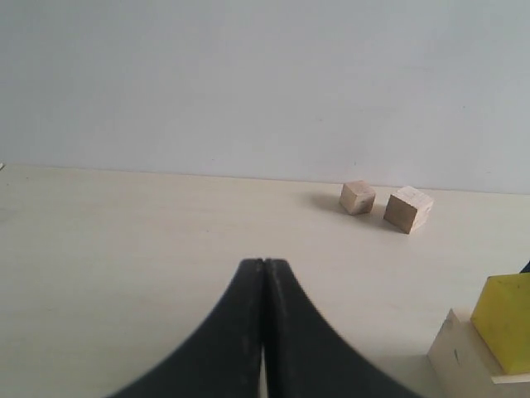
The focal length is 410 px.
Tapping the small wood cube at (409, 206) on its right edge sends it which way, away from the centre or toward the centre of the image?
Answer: toward the centre
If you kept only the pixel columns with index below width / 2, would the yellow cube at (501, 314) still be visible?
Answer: no
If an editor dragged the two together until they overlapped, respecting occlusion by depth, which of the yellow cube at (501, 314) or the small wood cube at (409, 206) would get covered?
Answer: the small wood cube
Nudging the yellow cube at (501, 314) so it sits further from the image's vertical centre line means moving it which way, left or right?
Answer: right
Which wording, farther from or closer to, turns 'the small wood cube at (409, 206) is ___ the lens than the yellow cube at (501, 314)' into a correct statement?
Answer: farther from
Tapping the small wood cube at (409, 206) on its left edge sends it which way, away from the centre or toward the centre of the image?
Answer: away from the centre
